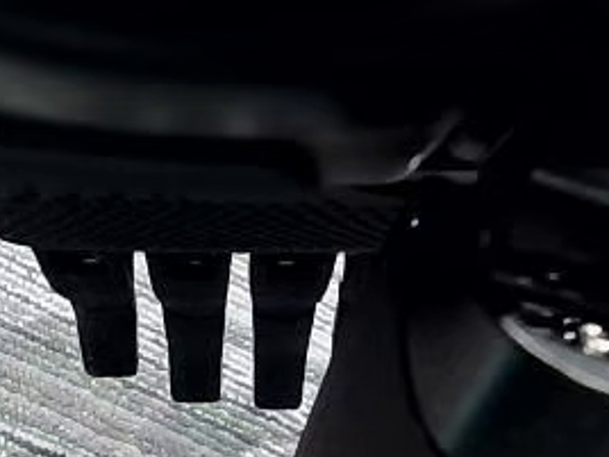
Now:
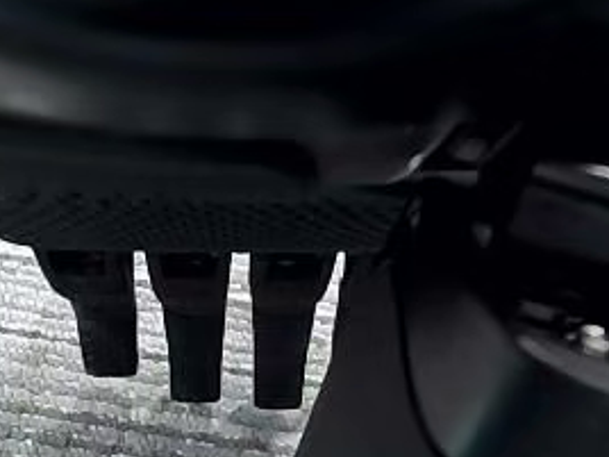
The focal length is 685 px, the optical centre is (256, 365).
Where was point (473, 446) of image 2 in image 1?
on the gripper
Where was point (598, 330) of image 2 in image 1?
on the gripper
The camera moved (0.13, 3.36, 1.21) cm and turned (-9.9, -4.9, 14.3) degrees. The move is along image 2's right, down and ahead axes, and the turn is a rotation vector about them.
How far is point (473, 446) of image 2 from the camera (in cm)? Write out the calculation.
Match in image 1: it moves with the camera, so can't triangulate
Estimated depth ≈ 5.4 cm
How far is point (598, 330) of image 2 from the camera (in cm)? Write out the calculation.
Match in image 1: it moves with the camera, so can't triangulate
Estimated depth ≈ 5.4 cm
